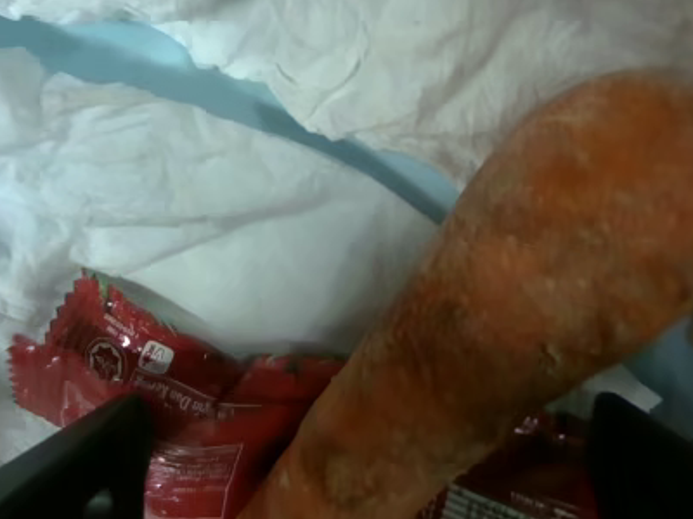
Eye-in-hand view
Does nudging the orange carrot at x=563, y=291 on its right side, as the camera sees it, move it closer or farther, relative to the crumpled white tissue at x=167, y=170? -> closer
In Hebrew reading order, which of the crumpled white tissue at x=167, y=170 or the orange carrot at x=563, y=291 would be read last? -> the crumpled white tissue
